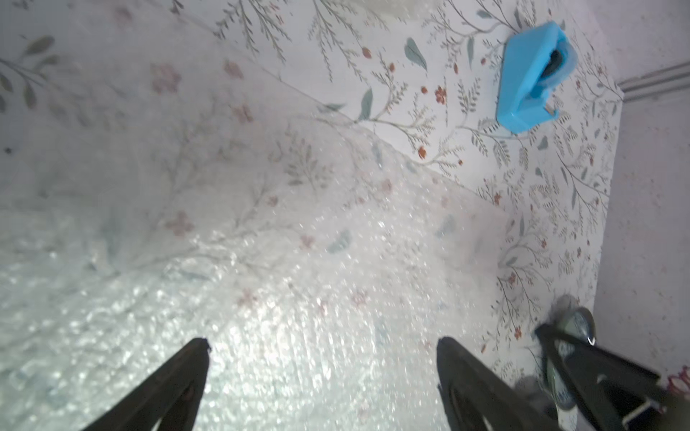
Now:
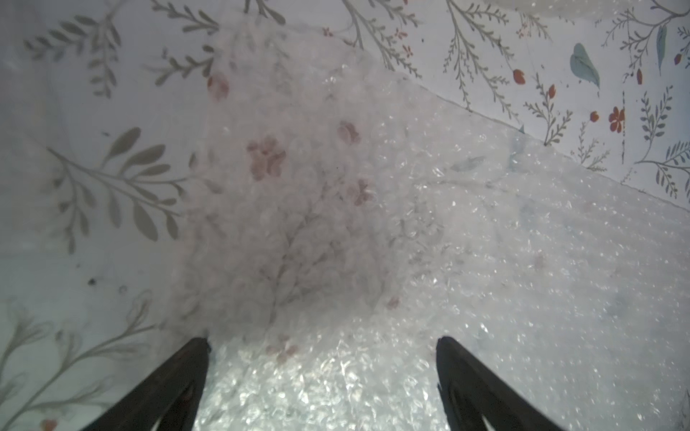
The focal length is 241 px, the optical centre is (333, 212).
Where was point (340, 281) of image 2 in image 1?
[228, 178]
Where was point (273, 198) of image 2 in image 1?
[171, 108]
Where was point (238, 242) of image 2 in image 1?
[140, 137]
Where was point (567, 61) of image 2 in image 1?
[402, 48]
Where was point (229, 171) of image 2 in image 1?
[133, 83]
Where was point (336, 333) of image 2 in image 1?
[225, 217]
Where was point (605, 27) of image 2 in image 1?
[429, 30]
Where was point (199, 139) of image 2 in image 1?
[107, 54]
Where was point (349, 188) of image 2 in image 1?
[235, 110]
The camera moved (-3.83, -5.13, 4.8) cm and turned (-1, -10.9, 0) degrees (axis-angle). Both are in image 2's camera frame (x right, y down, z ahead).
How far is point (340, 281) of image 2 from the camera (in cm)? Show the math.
Match in image 1: (228, 178)
Lens distortion: small
Corrected for the turn = (228, 178) rotated by (1, 10.9, 0) degrees = (279, 176)
Disparity in y = 176 - 281 = -105 px
Pixels from centre = 176 - 212 = -36 px
Depth = (focal length · move down - pixels from centre · move ahead) / disparity = (241 · (-5.13) - (-36) · 4.8) / (-105) = (-1236.33 - (-172.8)) / (-105) = -1063.53 / (-105) = 10.1 cm
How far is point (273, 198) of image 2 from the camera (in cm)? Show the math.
Match in image 1: (171, 108)
Lens distortion: small
Corrected for the turn = (171, 108) rotated by (1, 10.9, 0) degrees = (230, 114)
Disparity in y = 114 - 198 = -84 px
Pixels from centre = 114 - 212 = -98 px
Depth = (focal length · move down - pixels from centre · move ahead) / disparity = (241 · (-5.13) - (-98) · 4.8) / (-84) = (-1236.33 - (-470.4)) / (-84) = -765.93 / (-84) = 9.1 cm
